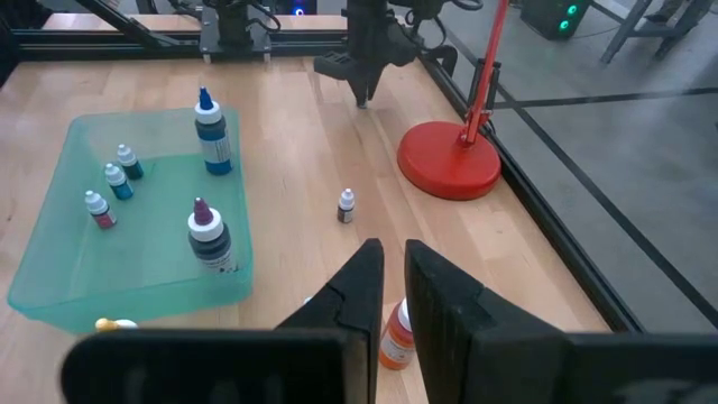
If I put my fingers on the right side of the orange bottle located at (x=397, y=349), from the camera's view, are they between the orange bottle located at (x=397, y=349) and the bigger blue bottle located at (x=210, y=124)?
No.
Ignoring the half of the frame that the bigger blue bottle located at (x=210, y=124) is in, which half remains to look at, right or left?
Right.
